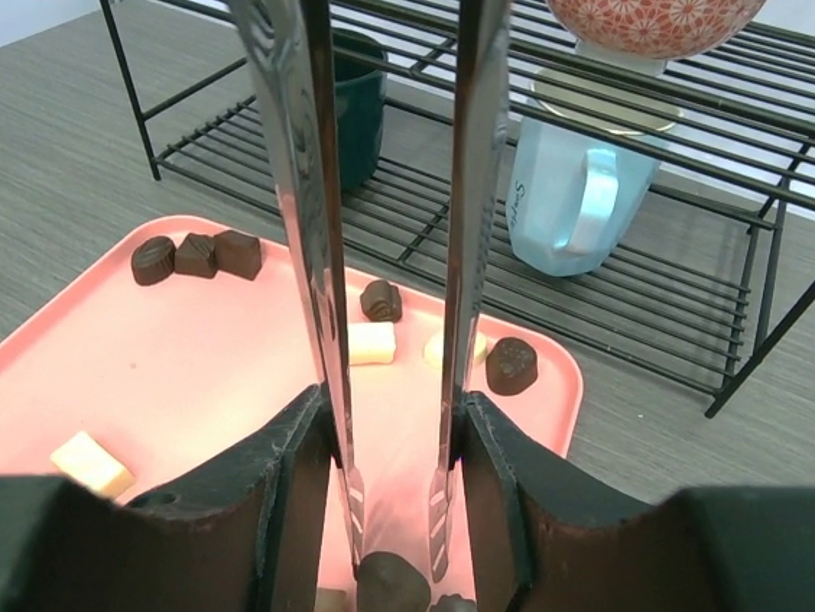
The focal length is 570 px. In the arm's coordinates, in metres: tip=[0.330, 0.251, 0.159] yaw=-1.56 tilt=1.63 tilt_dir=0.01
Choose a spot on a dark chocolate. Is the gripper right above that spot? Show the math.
Dark chocolate: at (390, 593)
Where the gripper would land: (385, 569)
Offset right in the image ≈ 0.002 m
Offset up in the image ≈ -0.009 m
Image right, in the arm's axes = (cos(yaw), sin(yaw)) = (cos(-1.56), sin(-1.56)) = (0.011, -1.000)
Image up, in the arm's axes = (-sin(yaw), cos(yaw)) = (1.000, 0.011)
Move = offset right * image right + offset up * image up = 0.002 * (0.011, -1.000) + (-0.009) * (1.000, 0.011) = (-0.009, -0.002) m
Target = tip + move = (0.330, 0.251) + (-0.009, -0.002) = (0.321, 0.249) m
Length of the move = sqrt((-0.009)^2 + (-0.002)^2) = 0.009 m
Lined up (within 0.02 m)? 0.009 < 0.02, so yes
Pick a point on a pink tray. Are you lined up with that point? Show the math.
Pink tray: at (203, 369)
Where the gripper would land: (385, 569)
Offset right in the image ≈ -0.106 m
Offset up in the image ≈ 0.117 m
Image right, in the arm's axes = (cos(yaw), sin(yaw)) = (cos(-1.56), sin(-1.56)) = (0.011, -1.000)
Image up, in the arm's axes = (-sin(yaw), cos(yaw)) = (1.000, 0.011)
Move = offset right * image right + offset up * image up = -0.106 * (0.011, -1.000) + 0.117 * (1.000, 0.011) = (0.116, 0.107) m
Target = tip + move = (0.330, 0.251) + (0.116, 0.107) = (0.446, 0.358) m
Length of the move = sqrt(0.116^2 + 0.107^2) = 0.158 m
Lined up (within 0.02 m)? 0.158 >= 0.02, so no
